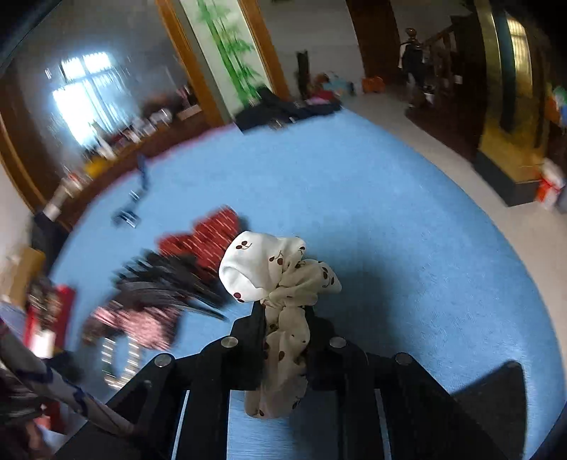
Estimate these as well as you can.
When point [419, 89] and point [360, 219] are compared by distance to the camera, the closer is point [360, 219].
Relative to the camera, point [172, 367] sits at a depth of 6.1 centimetres.
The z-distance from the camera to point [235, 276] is 10.7 centimetres.
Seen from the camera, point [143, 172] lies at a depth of 44.0 centimetres.
